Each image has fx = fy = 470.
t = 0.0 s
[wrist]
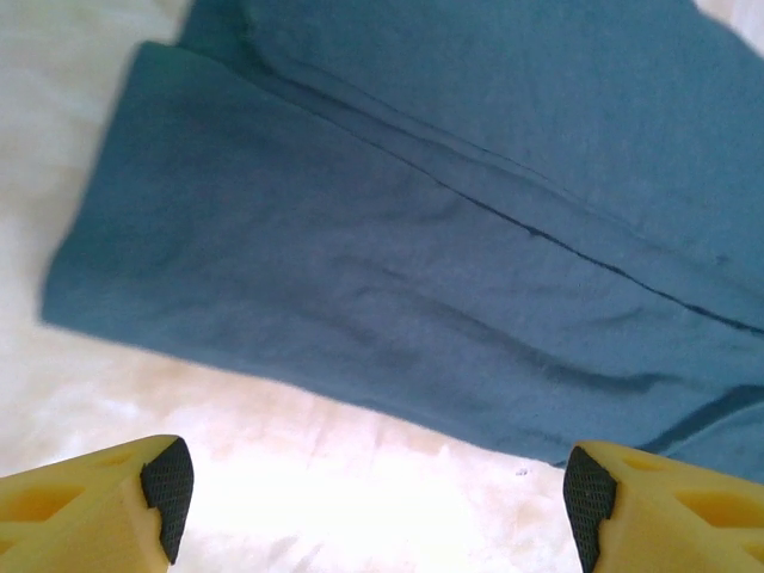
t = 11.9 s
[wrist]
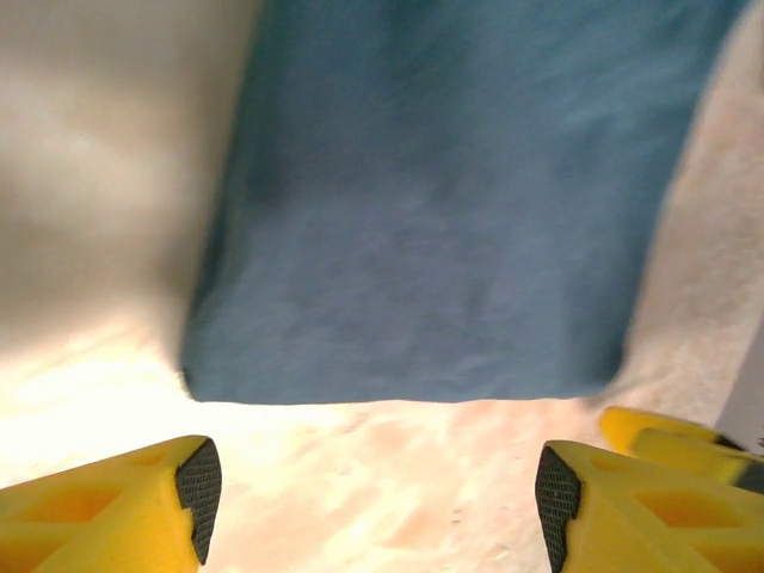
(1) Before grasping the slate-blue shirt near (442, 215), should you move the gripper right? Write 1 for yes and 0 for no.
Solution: 1
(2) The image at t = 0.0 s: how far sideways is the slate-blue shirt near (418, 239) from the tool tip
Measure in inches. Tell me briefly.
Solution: Looks like 0.6 inches to the right.
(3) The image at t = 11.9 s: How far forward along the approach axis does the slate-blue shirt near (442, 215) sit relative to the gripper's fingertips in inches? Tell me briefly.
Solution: 3.1 inches more.
